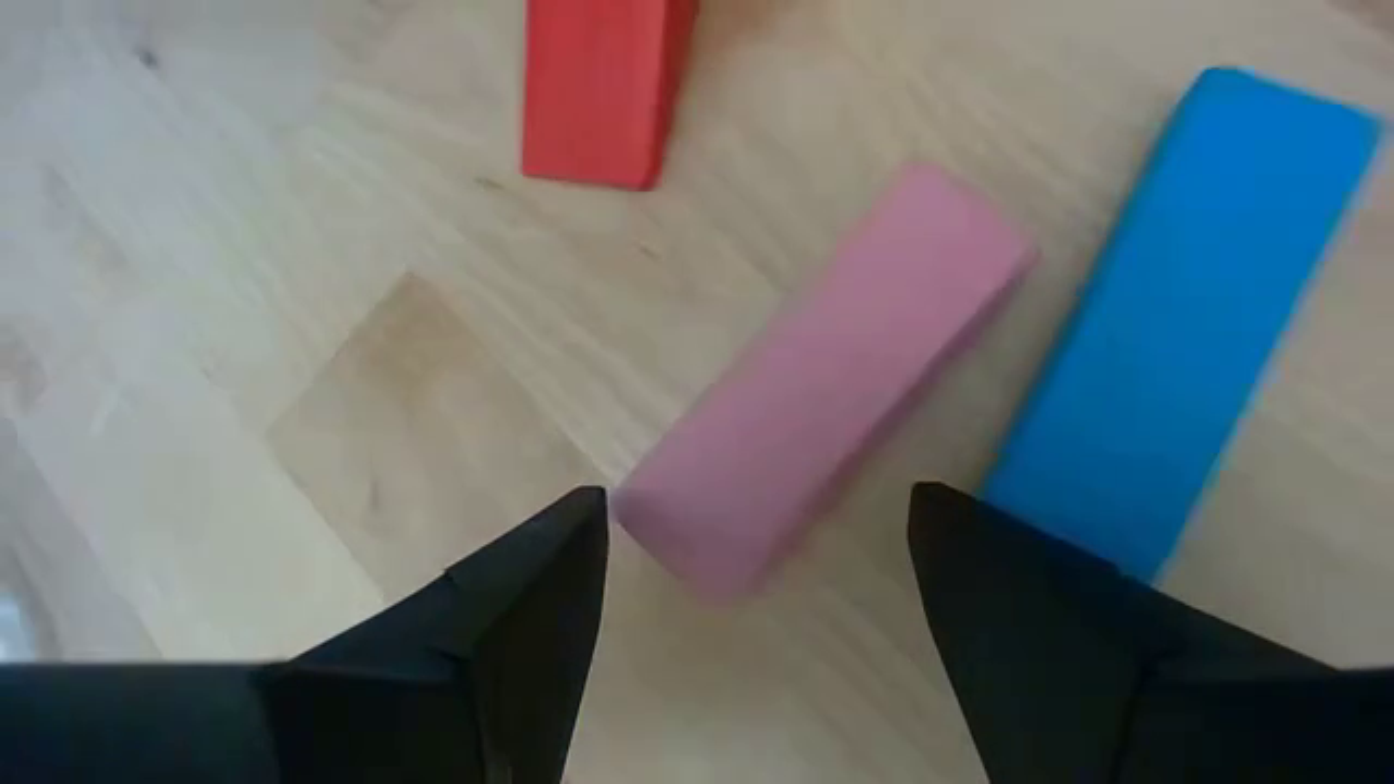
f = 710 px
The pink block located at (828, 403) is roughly 1.1 inches across.
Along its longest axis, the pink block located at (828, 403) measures 3.1 inches.
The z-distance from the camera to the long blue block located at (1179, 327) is 3.9 inches.
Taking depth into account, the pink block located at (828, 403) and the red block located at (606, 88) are 2.9 inches apart.
